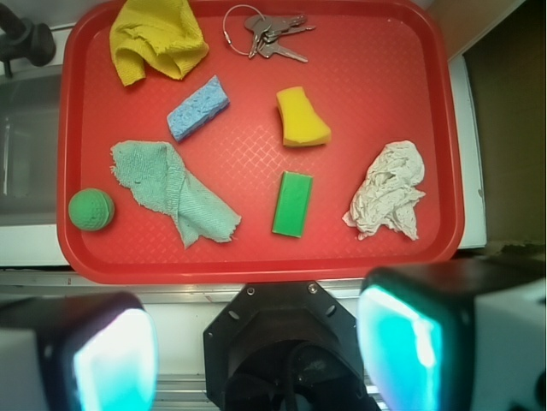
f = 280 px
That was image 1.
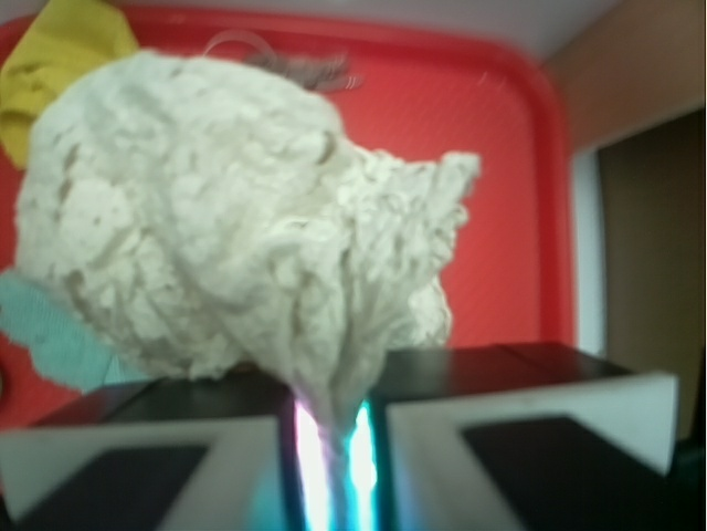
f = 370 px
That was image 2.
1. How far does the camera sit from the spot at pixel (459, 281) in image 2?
approximately 9.2 in
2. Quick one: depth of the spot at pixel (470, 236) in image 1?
approximately 11.3 in
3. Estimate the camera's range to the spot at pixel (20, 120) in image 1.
approximately 11.6 in
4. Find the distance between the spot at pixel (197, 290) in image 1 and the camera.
approximately 11.1 in
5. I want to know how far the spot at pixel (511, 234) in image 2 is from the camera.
approximately 9.5 in
